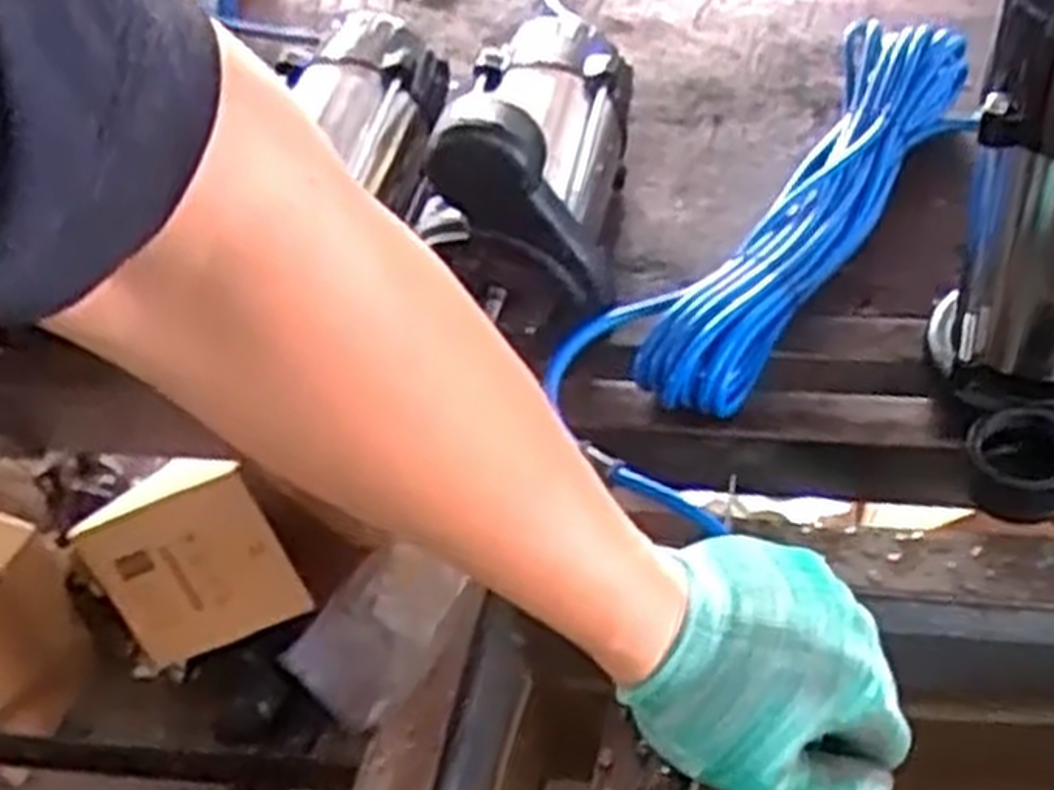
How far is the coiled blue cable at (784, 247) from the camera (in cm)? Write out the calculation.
Opposite edges: (936, 25), (677, 411)
Physical size ≈ 28.4 cm
Apparent size = √((936 − 677)² + (411 − 25)²) = 465 px
Focal length ≈ 1230 px
Distance from the camera = focal length × physical size / apparent size = 1230 × 28.4 / 465 = 75.1 cm
